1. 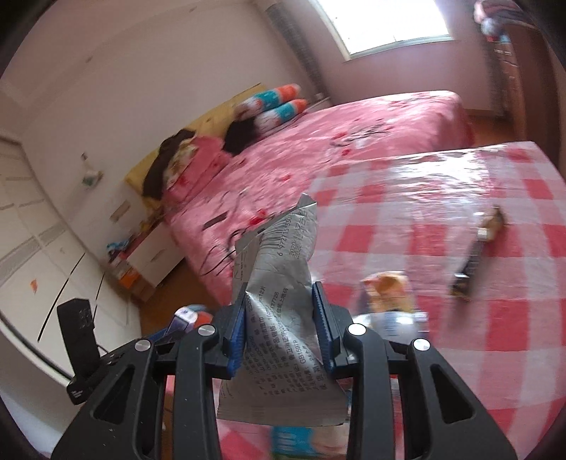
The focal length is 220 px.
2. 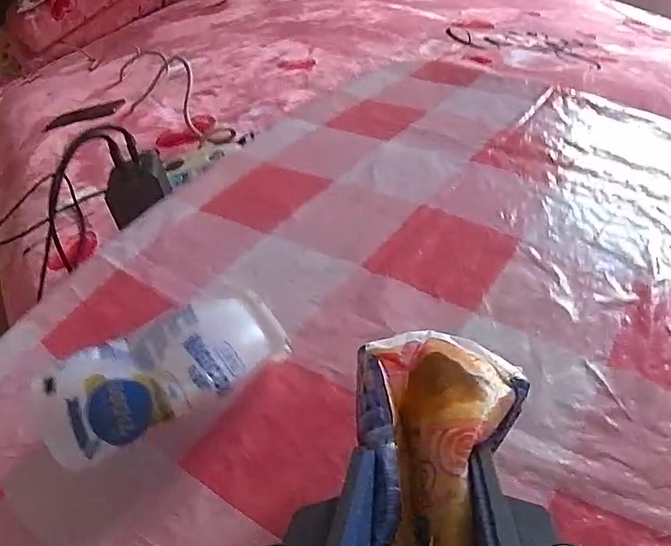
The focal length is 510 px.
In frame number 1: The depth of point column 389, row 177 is 387 millimetres.
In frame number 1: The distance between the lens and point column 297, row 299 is 112 millimetres.
